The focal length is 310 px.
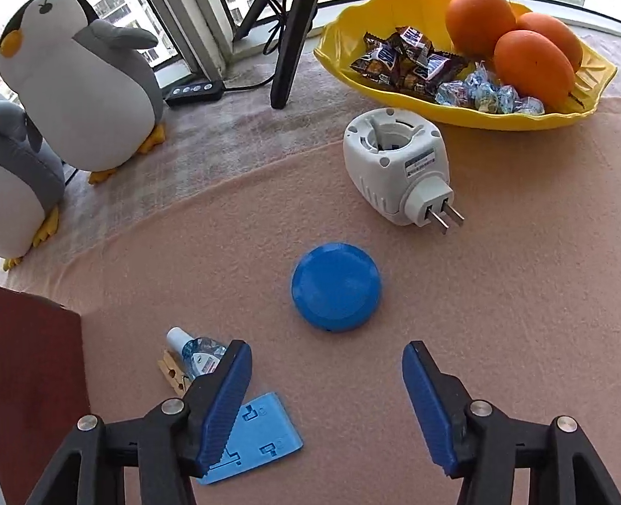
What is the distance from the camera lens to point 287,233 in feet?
0.662

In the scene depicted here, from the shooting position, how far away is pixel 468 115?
5.94 inches

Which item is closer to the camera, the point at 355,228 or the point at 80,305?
the point at 355,228

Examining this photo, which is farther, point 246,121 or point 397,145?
point 246,121

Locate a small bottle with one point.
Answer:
(197, 351)

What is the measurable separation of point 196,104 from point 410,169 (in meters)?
0.247

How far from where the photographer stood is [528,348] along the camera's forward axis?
0.469ft

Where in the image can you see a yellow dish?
[575, 113]

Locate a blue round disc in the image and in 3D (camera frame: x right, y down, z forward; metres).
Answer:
[335, 287], at (0.014, 0.019, 0.169)

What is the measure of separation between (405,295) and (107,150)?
0.289 meters

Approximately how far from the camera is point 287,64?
0.223 metres

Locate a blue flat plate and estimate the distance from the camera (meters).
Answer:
(257, 439), 0.151 meters

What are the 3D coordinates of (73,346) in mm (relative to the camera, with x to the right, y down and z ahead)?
(-200, 75, 194)

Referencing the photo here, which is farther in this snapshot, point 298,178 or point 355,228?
point 298,178

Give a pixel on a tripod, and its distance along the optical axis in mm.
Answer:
(296,8), 187 mm

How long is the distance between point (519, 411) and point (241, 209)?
226mm

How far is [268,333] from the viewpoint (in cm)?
17.9

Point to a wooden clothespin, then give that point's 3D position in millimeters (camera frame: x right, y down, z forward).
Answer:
[171,371], at (-89, 74, 171)

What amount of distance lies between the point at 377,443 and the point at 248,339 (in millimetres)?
97

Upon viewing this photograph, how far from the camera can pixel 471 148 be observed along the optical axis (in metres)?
0.199

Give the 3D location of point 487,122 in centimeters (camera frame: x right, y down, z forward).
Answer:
(10.5, -7.9, 15.2)

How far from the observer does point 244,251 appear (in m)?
0.203

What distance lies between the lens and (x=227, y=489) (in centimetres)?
14.6
